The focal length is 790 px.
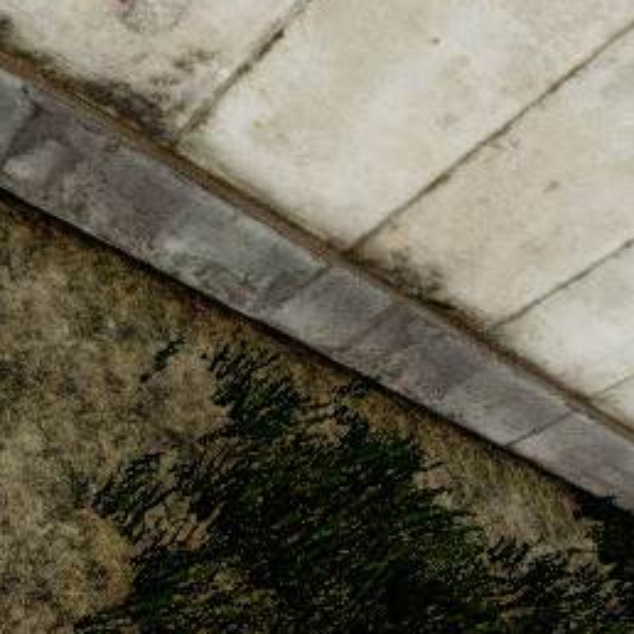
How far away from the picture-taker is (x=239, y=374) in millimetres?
4682

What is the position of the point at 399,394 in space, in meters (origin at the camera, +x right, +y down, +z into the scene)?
(0.56, 0.56, 5.91)

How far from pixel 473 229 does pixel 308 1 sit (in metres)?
1.69

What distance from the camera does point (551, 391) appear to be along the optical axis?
573 centimetres

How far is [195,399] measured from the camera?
4287 millimetres

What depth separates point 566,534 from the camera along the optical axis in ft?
21.6

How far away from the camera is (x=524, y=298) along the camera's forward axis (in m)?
4.99

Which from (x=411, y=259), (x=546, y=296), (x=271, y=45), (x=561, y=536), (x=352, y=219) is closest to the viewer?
(x=271, y=45)

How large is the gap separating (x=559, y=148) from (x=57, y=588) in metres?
3.14

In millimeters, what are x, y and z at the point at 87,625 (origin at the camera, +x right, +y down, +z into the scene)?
(-901, 1192, 2997)

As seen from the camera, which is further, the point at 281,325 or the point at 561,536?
the point at 561,536

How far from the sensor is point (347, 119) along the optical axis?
151 inches

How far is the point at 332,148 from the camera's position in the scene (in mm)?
3949

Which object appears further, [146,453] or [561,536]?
[561,536]

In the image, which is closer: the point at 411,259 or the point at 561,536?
the point at 411,259

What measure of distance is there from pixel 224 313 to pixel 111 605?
82.2 inches

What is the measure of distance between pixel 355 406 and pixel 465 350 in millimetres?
811

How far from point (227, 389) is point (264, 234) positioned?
3.05 ft

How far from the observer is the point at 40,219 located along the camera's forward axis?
415 centimetres

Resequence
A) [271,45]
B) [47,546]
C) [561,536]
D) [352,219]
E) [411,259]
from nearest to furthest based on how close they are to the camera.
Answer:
[47,546] < [271,45] < [352,219] < [411,259] < [561,536]

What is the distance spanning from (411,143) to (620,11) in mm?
1046

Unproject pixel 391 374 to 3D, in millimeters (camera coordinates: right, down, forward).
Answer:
(466, 378, 5389)

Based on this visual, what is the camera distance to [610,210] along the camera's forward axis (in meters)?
4.50
